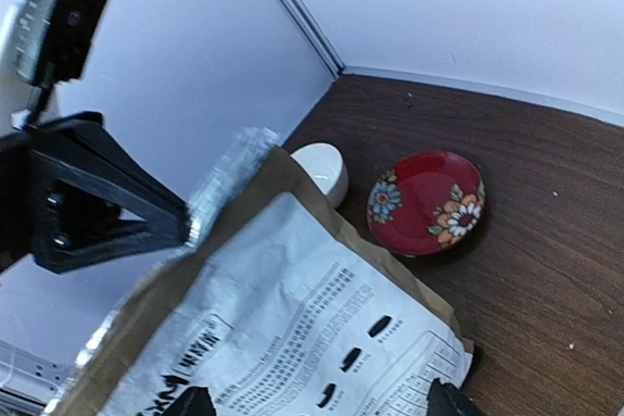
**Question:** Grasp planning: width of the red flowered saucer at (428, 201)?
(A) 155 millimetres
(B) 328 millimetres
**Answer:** (A) 155 millimetres

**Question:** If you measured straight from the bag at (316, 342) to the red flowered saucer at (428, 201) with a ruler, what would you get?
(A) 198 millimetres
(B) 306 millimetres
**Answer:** (B) 306 millimetres

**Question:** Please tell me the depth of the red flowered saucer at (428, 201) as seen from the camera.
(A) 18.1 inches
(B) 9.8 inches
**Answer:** (A) 18.1 inches

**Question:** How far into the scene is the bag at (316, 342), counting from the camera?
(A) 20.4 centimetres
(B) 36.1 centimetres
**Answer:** (A) 20.4 centimetres

